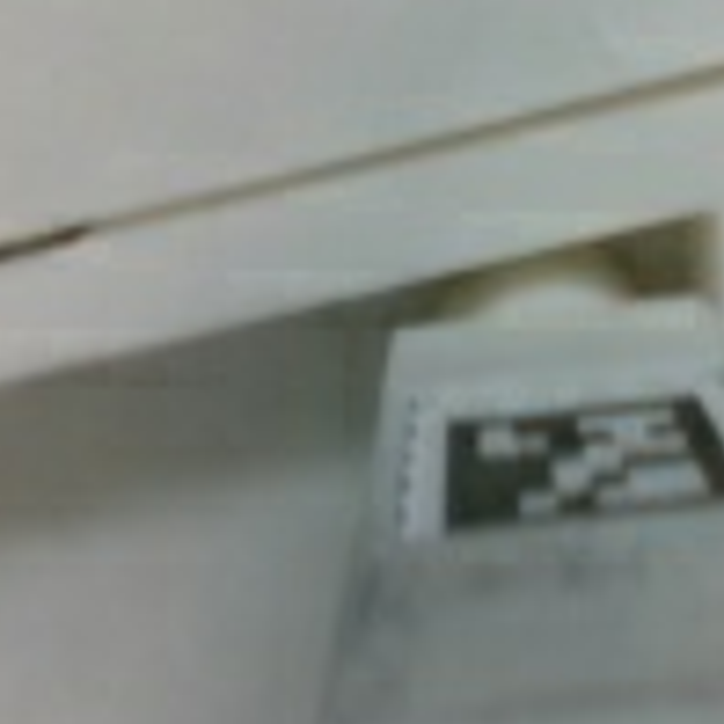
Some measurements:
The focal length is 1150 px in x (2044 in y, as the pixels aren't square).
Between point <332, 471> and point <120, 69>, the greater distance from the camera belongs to point <332, 471>.
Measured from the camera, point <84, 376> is 6 inches away.
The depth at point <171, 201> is 5 inches.
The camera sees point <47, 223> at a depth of 5 inches.
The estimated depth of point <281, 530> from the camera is 6 inches.
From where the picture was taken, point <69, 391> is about 6 inches away.
